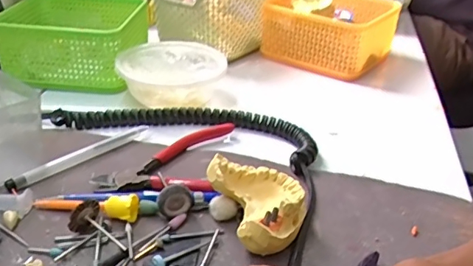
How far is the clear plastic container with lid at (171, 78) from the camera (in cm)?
50.3
